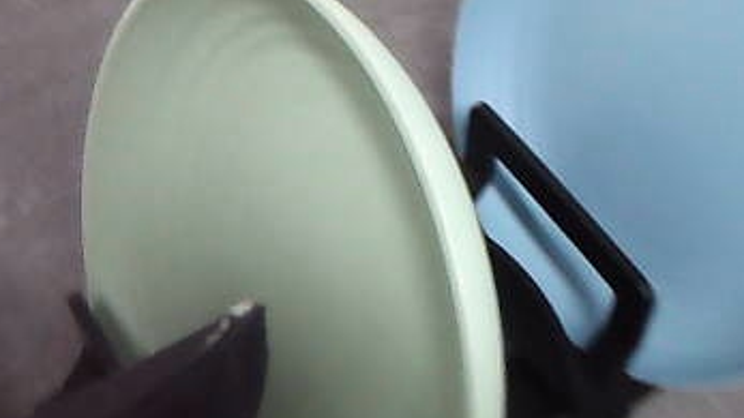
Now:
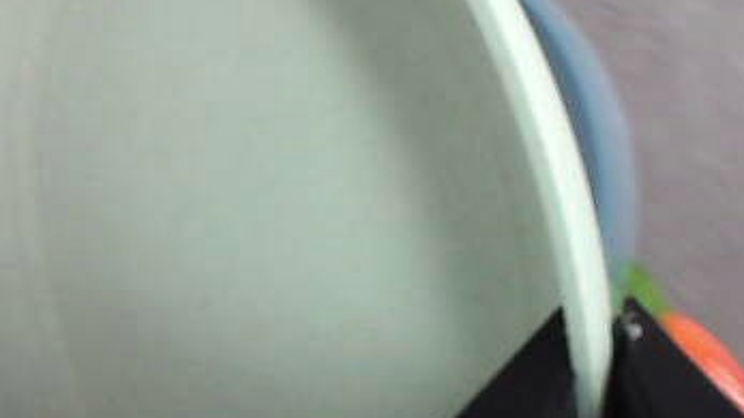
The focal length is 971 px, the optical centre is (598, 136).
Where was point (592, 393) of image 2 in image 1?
moved
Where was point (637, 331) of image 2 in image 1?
on the gripper
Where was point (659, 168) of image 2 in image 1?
out of view
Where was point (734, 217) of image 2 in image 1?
out of view
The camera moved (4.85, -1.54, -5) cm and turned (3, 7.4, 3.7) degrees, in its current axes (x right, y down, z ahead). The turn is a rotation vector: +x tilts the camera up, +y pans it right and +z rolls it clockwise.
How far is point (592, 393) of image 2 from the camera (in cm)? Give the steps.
In image 1: it moved, so can't triangulate
Depth by eye ≈ 11.1 cm
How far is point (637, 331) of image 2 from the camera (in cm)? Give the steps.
In image 1: it moves with the camera, so can't triangulate
Depth by eye ≈ 11.8 cm
